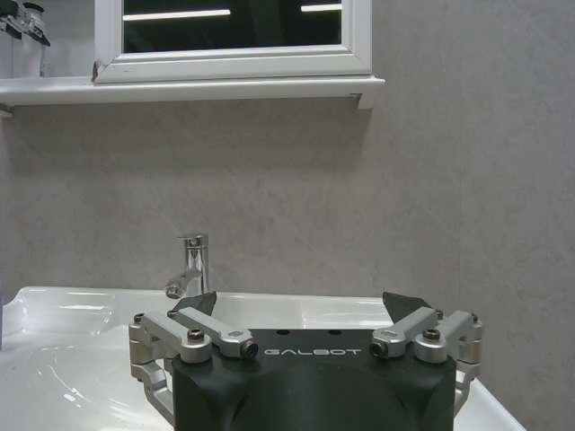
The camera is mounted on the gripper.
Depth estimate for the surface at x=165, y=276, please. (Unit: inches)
Roughly 28.1 in
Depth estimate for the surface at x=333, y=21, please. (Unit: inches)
Roughly 23.3 in
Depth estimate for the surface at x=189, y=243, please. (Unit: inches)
Roughly 24.0 in
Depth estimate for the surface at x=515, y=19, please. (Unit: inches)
Roughly 25.3 in
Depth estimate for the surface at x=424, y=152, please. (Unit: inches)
Roughly 26.0 in
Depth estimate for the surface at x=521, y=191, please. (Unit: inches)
Roughly 25.3 in
